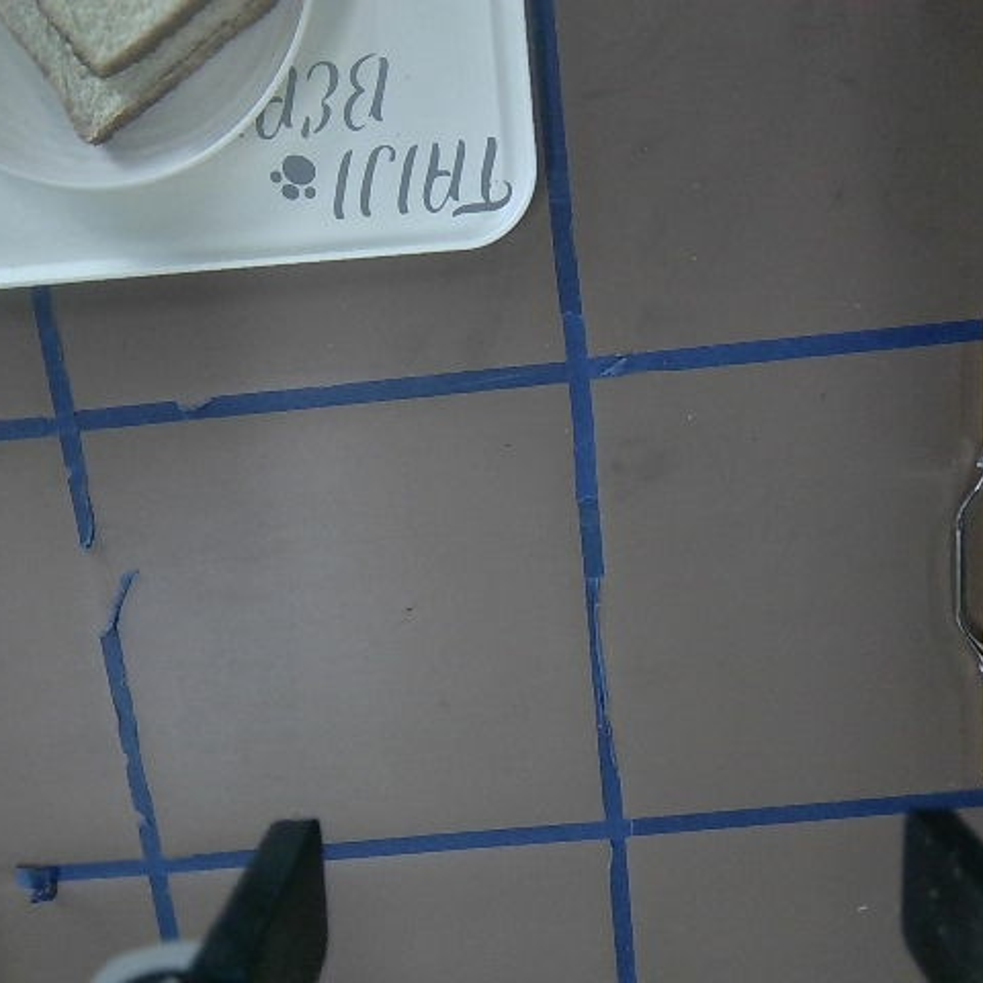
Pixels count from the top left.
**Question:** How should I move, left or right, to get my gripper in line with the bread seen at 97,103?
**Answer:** left

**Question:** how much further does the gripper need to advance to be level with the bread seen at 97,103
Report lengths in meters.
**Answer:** 0.259 meters

